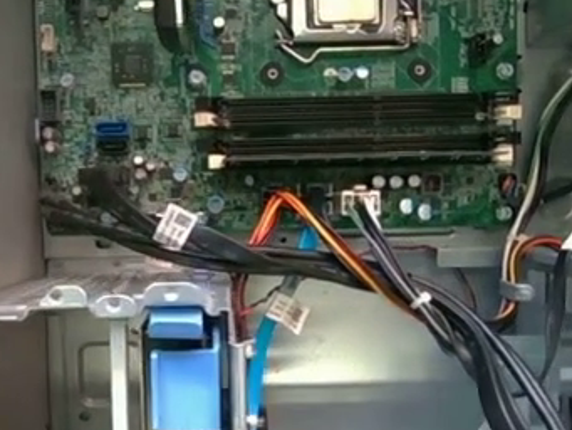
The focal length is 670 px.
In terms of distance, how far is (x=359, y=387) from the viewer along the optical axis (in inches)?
14.44

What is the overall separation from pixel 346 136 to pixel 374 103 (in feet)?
0.07

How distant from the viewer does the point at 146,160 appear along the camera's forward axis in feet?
1.09

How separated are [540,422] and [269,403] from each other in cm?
14.5

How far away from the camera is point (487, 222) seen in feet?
1.17

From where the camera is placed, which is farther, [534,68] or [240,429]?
[534,68]

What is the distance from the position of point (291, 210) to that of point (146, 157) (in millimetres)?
81

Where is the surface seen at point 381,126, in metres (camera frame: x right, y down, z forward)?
(0.047, -0.044, 0.345)

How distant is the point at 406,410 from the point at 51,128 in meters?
0.24

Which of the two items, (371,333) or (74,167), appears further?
(371,333)

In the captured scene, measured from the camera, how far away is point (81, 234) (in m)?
0.34

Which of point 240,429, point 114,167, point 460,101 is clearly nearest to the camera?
point 240,429

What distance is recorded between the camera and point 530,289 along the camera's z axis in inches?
12.72

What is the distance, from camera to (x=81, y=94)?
0.33 meters

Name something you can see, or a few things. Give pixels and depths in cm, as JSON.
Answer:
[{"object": "motherboard", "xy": [344, 4], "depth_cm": 34.3}]

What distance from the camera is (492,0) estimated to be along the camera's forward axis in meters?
0.36

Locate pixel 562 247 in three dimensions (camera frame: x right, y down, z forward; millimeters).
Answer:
(118, 15, 299)

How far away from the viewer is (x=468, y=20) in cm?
35.4
